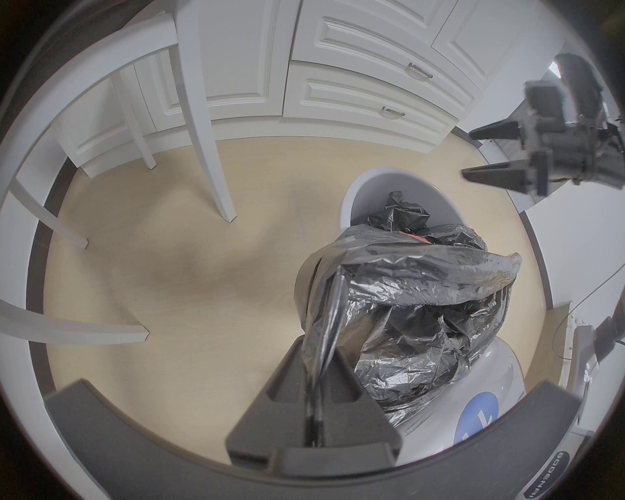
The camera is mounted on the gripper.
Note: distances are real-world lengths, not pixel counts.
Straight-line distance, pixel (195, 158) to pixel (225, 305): 459 millimetres.
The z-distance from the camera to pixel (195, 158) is 424 millimetres.
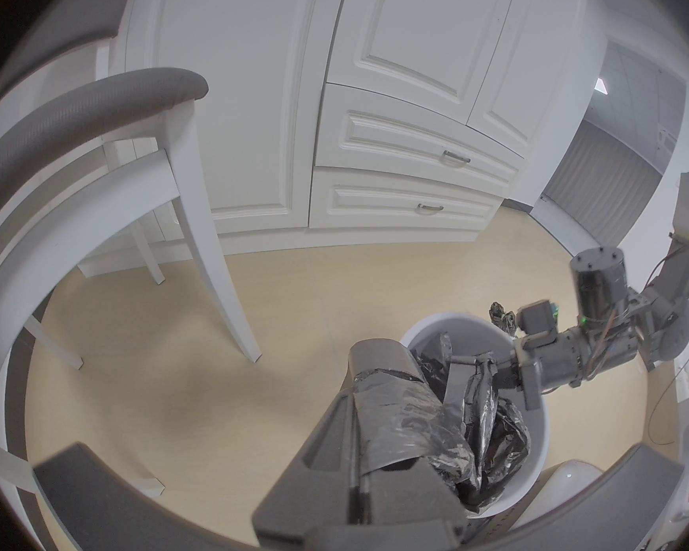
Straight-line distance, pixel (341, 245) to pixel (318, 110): 406 millimetres.
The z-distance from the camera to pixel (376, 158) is 464 millimetres.
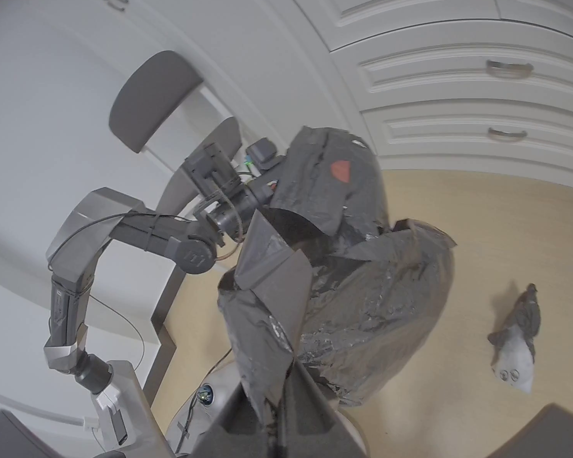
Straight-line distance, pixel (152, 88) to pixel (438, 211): 992 millimetres.
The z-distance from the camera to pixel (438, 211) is 517 millimetres.
